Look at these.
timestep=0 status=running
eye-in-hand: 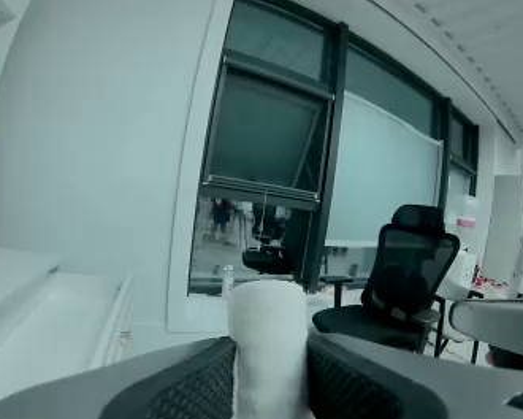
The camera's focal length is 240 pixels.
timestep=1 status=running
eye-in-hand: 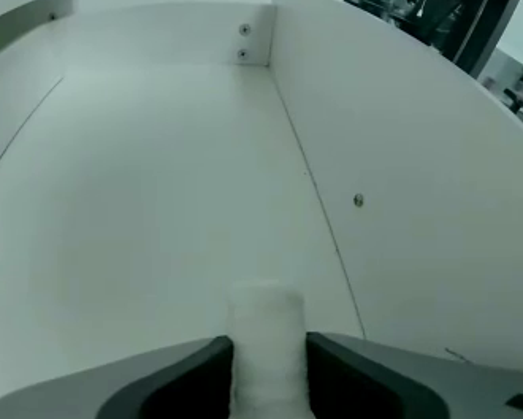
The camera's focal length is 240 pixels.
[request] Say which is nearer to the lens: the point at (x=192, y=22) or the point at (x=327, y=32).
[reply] point at (x=327, y=32)
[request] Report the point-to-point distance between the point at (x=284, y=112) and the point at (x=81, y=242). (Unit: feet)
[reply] 0.7
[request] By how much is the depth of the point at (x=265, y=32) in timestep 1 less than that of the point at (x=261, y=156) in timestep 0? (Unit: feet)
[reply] 4.1
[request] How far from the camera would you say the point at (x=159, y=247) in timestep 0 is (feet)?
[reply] 3.4
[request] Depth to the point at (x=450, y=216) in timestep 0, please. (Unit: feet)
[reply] 5.5
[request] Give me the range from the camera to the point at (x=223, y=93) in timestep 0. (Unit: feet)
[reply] 4.4
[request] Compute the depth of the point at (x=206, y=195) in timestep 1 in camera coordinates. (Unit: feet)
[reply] 0.5
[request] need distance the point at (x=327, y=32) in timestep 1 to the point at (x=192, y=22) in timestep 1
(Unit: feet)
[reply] 0.6
